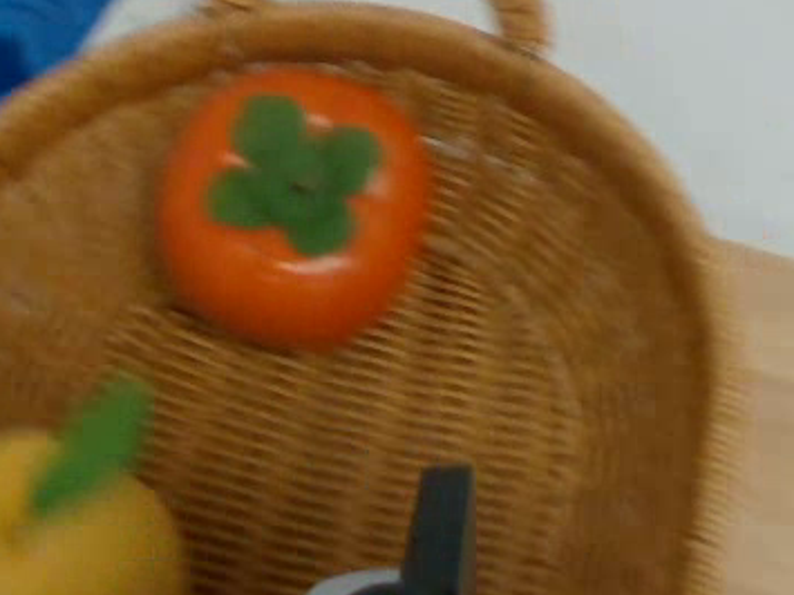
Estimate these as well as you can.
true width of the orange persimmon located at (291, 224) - 3 inches
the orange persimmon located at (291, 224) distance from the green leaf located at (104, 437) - 3 inches
